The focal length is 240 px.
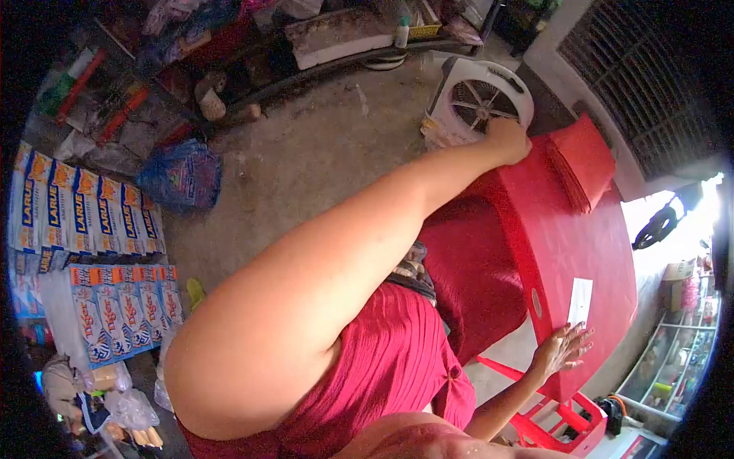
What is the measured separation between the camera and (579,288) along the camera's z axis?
0.35m

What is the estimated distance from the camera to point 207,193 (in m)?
0.82

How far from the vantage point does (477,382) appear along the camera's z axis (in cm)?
88.5

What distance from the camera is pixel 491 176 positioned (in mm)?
392

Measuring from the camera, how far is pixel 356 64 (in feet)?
2.91

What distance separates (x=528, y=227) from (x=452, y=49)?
101.9cm

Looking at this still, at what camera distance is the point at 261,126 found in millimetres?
930

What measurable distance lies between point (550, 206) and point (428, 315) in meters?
0.36

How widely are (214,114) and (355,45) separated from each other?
708 millimetres

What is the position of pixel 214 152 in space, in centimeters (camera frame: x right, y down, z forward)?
(-70.5, -38.0, 85.3)

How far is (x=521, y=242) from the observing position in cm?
39.0

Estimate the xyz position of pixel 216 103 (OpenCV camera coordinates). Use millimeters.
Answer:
(-684, -591, 761)

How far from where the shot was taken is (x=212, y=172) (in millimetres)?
830

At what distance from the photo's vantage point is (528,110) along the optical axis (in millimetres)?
513

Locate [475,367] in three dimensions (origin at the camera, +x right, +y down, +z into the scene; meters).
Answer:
(0.470, 0.585, 0.859)
